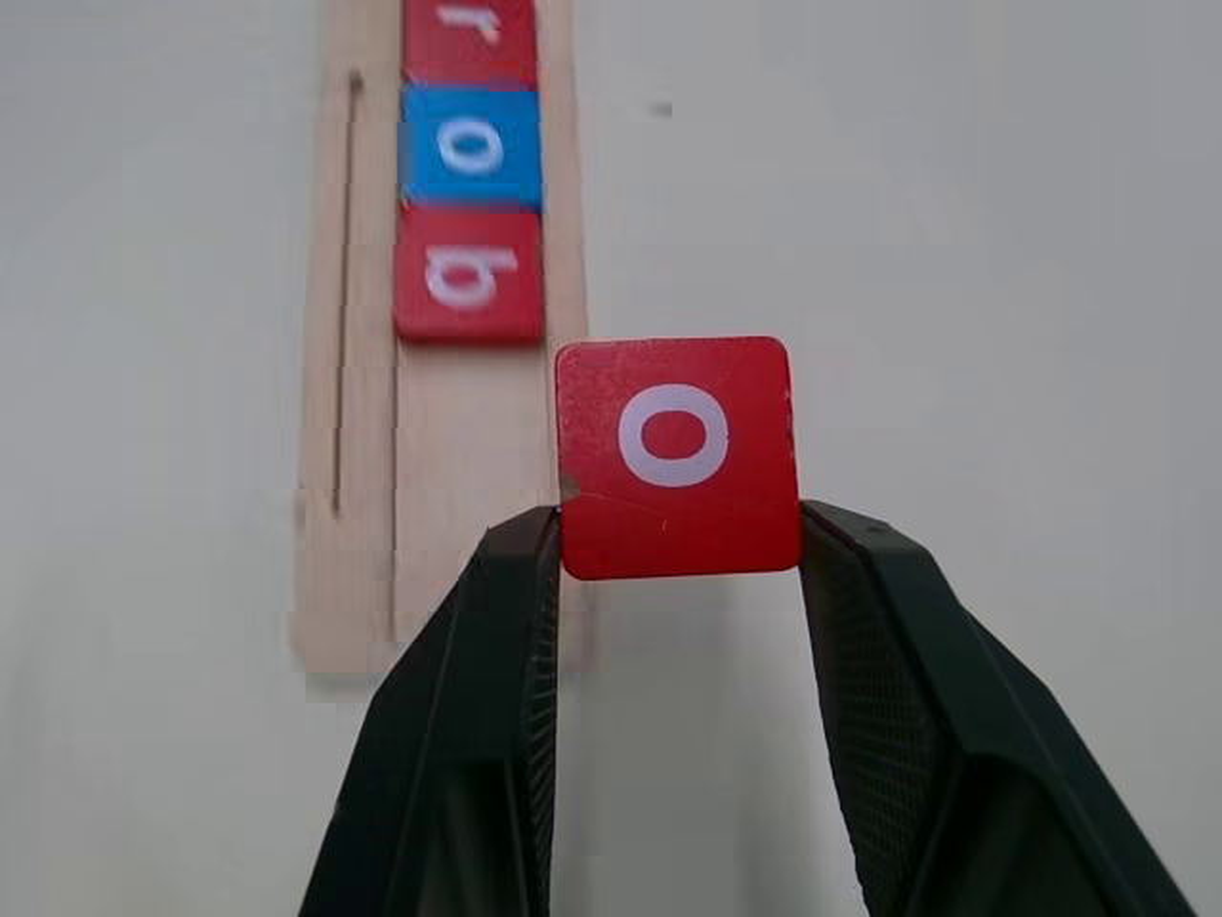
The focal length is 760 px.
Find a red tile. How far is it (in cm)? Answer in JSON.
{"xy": [676, 428], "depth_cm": 9.5}
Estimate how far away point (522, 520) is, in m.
0.09
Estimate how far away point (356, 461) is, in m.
0.17
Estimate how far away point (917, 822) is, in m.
0.07
